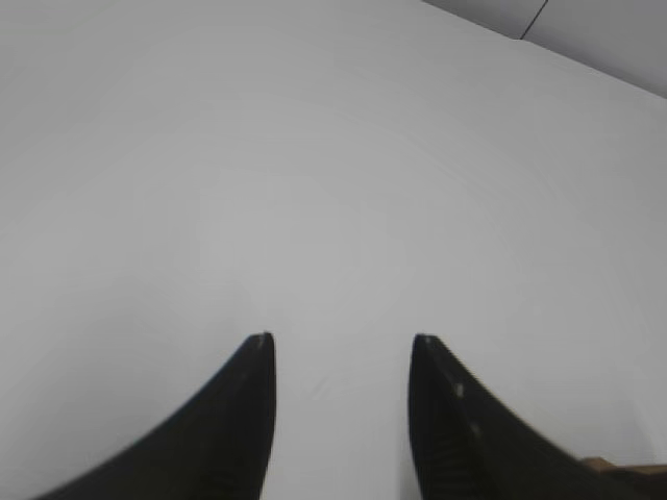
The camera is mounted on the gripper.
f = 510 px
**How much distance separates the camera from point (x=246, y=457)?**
Approximately 8.7 cm

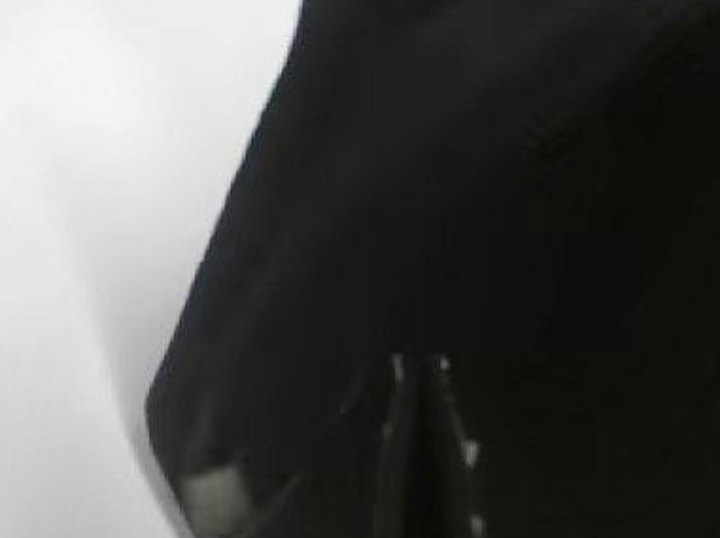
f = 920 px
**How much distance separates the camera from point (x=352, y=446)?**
Approximately 9.4 cm

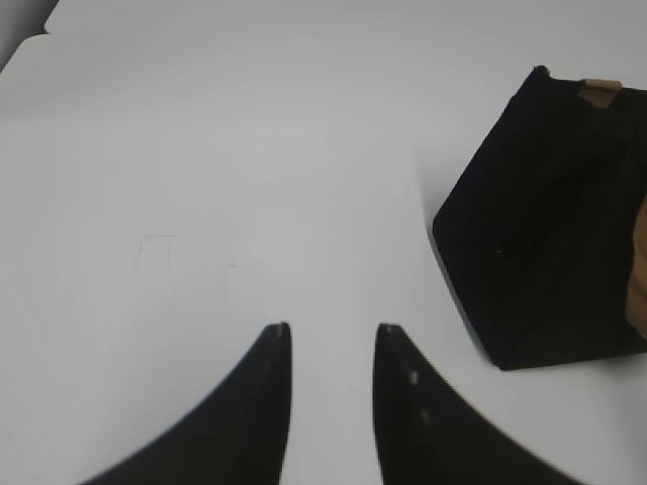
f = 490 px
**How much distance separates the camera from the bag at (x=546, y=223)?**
Approximately 28.6 cm

